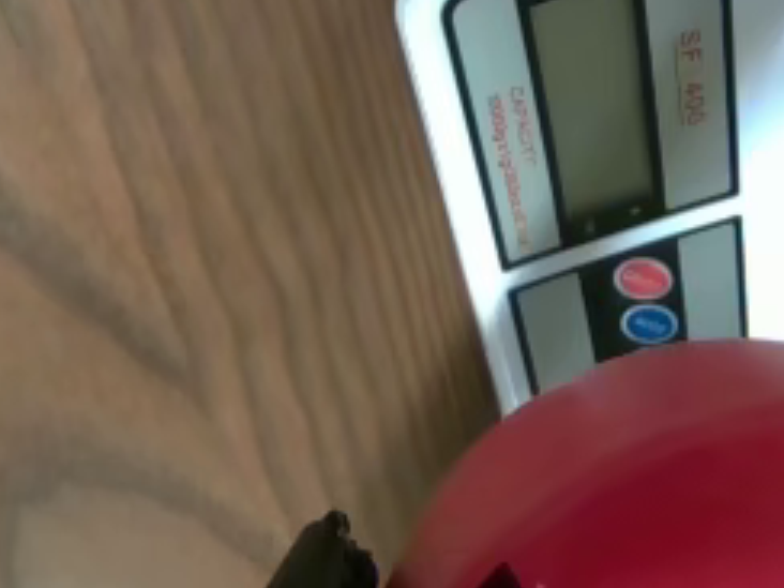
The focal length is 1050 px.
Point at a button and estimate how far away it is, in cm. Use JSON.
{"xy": [644, 281], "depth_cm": 24.2}
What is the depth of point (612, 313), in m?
0.25
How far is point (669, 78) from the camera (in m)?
0.21
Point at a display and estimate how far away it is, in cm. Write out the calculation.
Location: (589, 56)
Opposite edges: (546, 108), (642, 94)
Apparent size = sqrt((642 - 546)^2 + (108 - 94)^2) = 97 px
Physical size: about 2.0 cm
Distance from the camera = focal length * physical size / apparent size = 1050 * 2.0 / 97 = 21.6 cm
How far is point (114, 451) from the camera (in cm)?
24.2
